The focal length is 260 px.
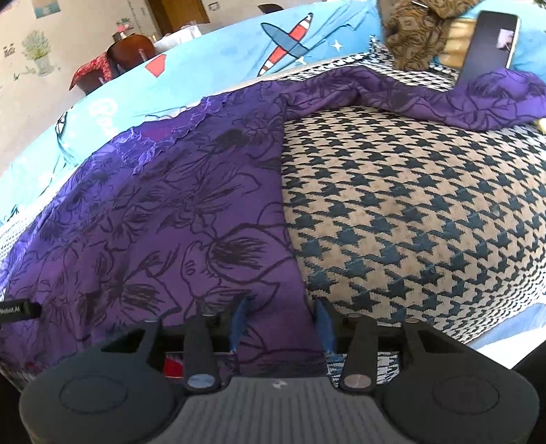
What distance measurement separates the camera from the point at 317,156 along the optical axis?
0.781 feet

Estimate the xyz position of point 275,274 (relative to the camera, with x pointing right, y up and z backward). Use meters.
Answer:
(0.001, -0.032, -0.161)

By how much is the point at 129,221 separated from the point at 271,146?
0.559ft

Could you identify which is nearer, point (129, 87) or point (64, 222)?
point (64, 222)

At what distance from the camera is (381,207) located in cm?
17.7

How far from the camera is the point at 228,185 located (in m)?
0.236

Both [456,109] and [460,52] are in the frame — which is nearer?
[456,109]

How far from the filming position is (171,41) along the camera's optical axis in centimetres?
159.3

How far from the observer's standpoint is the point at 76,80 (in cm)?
128.7

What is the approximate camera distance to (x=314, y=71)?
0.521 m

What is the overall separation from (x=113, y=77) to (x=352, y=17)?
5.113 ft

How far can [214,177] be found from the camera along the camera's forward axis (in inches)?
10.14

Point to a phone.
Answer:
(490, 42)

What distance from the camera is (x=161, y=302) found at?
17.3 centimetres

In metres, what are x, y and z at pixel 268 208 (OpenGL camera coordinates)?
(-0.003, 0.010, -0.196)

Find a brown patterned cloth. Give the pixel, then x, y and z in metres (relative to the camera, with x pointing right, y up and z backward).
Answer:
(412, 31), at (0.223, 0.318, -0.308)

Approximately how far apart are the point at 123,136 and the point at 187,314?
50.1 centimetres

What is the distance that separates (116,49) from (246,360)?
1886 millimetres

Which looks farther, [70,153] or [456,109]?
[70,153]
